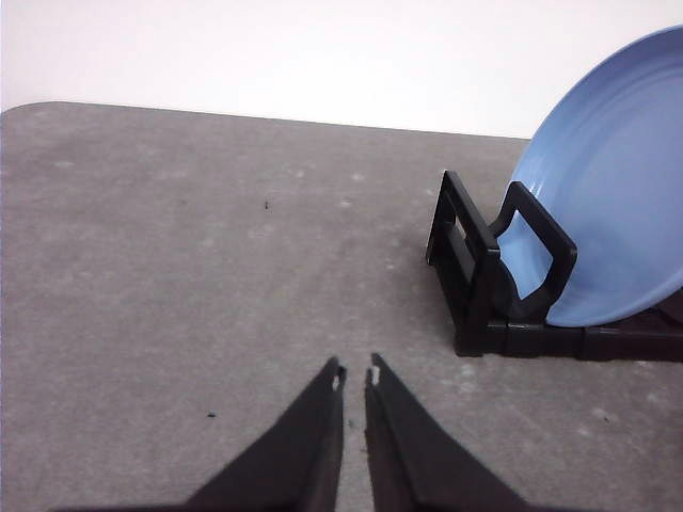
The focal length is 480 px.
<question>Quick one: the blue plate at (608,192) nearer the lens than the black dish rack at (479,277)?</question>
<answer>No.</answer>
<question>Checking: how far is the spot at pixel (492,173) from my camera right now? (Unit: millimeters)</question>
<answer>605</answer>
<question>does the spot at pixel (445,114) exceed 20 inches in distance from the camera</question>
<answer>Yes.</answer>
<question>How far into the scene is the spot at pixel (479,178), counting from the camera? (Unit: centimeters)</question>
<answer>58.7</answer>
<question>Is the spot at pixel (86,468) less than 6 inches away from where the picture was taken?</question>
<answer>No.</answer>
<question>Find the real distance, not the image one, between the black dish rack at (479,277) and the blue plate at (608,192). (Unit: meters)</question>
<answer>0.132</answer>
